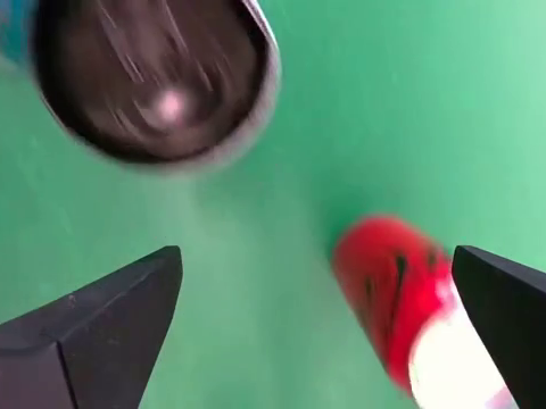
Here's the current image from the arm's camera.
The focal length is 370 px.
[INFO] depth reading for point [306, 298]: 29 cm
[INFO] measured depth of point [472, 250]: 10 cm
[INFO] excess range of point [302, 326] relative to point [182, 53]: 18 cm
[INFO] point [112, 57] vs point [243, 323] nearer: Point [112, 57]
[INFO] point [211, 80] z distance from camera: 11 cm
